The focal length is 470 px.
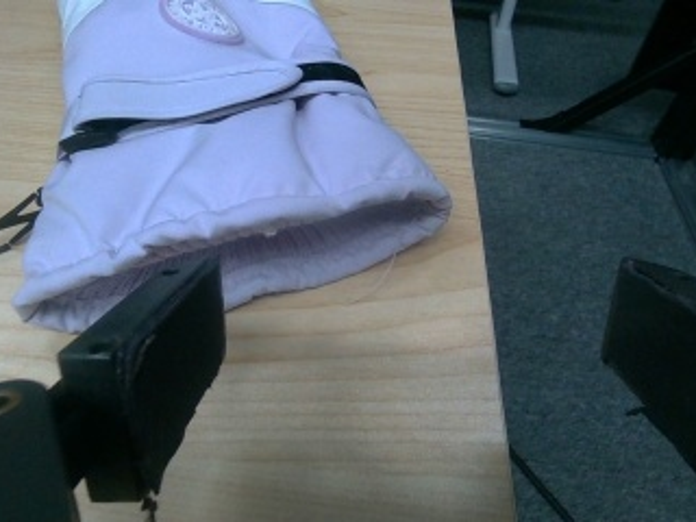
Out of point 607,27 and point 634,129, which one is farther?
point 607,27

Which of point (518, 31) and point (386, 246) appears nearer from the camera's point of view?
point (386, 246)

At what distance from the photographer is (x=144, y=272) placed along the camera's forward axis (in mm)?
113

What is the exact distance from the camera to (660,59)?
117.1cm

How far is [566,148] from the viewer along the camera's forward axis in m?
1.200

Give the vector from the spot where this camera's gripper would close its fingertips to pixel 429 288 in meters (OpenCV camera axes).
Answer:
(0.012, 0.002, 0.034)

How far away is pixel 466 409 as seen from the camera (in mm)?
122

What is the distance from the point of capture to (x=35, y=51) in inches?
8.99

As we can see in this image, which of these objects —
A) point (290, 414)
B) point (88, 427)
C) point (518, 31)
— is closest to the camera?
point (88, 427)

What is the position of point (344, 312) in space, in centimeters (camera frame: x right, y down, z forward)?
(-0.1, 1.5, 14.0)

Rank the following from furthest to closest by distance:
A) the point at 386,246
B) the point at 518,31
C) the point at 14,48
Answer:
1. the point at 518,31
2. the point at 14,48
3. the point at 386,246

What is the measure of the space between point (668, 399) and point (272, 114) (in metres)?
0.120

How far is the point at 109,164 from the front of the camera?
13.3 centimetres

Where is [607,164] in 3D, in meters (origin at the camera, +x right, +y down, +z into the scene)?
(0.661, -0.246, 1.171)

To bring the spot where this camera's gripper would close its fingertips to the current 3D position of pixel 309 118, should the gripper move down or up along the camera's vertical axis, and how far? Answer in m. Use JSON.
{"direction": "up", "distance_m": 0.050}

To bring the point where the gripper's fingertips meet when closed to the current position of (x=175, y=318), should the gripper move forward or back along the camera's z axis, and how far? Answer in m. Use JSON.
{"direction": "back", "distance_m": 0.037}

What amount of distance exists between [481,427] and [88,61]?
0.174 metres

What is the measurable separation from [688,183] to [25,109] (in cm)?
136.8

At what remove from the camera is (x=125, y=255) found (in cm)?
11.5

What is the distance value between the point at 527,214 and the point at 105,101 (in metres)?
1.010

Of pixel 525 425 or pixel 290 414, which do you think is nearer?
pixel 290 414

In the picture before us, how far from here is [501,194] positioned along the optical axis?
1.074 meters

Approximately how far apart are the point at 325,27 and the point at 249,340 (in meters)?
0.136

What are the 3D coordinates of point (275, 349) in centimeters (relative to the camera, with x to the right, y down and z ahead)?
(-2.0, 2.4, 13.2)

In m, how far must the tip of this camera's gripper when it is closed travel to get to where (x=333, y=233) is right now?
0.036

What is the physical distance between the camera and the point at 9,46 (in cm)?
23.0

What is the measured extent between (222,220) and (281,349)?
0.131 ft
